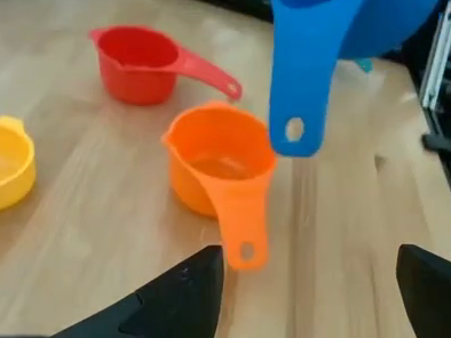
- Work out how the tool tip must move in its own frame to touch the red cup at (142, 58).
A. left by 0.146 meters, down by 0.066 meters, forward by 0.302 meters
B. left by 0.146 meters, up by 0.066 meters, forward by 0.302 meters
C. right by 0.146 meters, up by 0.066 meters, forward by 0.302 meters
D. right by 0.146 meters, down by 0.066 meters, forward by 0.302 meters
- B
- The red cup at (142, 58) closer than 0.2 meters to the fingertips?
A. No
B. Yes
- A
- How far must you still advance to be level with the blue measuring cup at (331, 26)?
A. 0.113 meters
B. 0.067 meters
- B
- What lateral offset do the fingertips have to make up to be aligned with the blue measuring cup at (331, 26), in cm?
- right by 1.2 centimeters
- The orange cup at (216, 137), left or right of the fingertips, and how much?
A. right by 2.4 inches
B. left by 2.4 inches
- B
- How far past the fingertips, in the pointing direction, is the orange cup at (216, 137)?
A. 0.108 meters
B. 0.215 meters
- B
